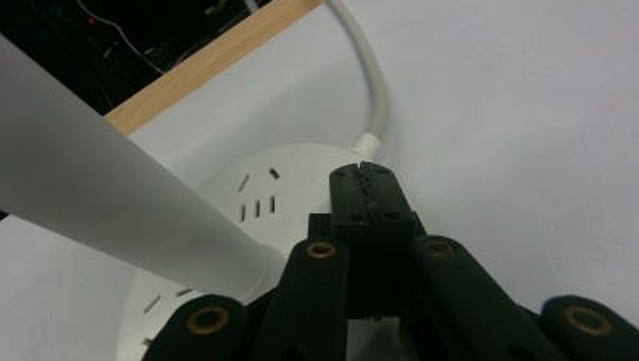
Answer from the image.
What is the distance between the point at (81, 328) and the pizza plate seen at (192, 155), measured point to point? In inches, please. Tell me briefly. I don't see any pizza plate in this image.
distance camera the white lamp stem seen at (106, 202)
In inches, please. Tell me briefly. Close to 2.6 inches.
